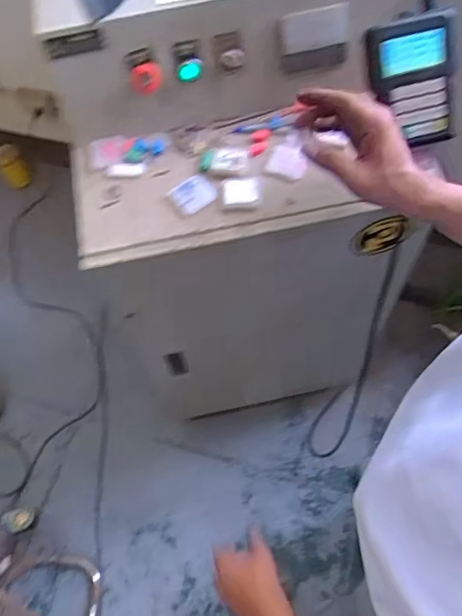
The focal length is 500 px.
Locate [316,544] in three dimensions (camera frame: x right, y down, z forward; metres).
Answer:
(0.240, 0.661, 1.394)

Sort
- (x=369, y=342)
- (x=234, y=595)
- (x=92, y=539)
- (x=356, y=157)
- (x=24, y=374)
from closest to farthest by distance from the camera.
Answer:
1. (x=356, y=157)
2. (x=234, y=595)
3. (x=369, y=342)
4. (x=92, y=539)
5. (x=24, y=374)

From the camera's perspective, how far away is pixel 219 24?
776 mm

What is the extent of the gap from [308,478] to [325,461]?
0.07m

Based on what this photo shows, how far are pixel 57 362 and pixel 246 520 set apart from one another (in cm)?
84.1

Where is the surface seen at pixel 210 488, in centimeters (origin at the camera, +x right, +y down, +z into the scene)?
(-6.1, 53.1, 146.9)

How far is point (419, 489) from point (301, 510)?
118.1 cm

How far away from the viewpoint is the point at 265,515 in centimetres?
144.1

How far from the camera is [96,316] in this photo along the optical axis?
186.3cm

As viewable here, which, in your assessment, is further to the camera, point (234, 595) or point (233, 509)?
point (233, 509)

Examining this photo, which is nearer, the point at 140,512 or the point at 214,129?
the point at 214,129

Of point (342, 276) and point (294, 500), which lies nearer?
point (342, 276)

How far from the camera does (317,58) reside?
822 mm

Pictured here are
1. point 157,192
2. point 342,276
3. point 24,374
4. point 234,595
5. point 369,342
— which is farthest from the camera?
point 24,374

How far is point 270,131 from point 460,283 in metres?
1.06

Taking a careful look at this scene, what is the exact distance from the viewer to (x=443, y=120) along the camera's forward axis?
2.156ft

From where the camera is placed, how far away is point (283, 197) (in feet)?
2.52

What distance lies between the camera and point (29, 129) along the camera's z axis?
6.022ft

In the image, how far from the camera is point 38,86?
1579 millimetres

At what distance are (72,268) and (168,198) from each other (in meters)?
1.14

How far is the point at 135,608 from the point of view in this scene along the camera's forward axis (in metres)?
1.37

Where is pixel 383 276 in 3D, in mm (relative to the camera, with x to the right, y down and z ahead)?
(267, -55, 891)

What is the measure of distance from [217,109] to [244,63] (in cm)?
8.0
